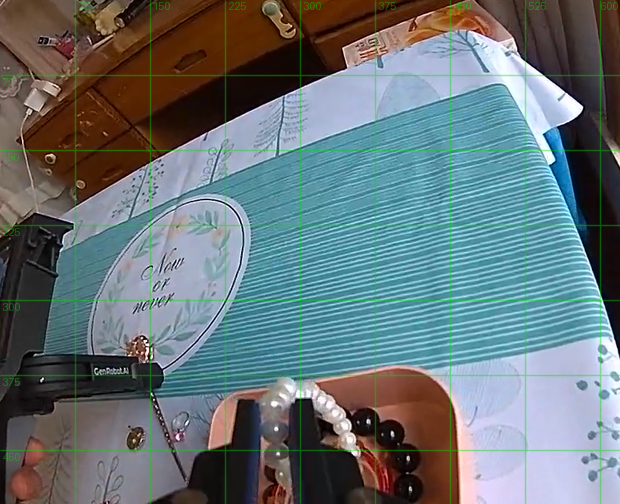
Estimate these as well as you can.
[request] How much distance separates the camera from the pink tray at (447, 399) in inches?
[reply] 7.0 inches
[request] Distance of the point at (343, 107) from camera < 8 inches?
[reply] No
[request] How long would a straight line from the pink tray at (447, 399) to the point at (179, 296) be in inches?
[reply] 10.3 inches
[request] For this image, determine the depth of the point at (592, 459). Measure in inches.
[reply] 6.4 inches
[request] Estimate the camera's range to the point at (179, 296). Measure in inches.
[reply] 14.7 inches
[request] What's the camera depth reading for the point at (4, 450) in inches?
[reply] 6.6 inches
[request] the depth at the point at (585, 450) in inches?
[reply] 6.5 inches
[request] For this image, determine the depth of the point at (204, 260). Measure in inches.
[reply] 15.1 inches
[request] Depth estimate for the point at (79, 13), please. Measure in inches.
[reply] 46.9 inches
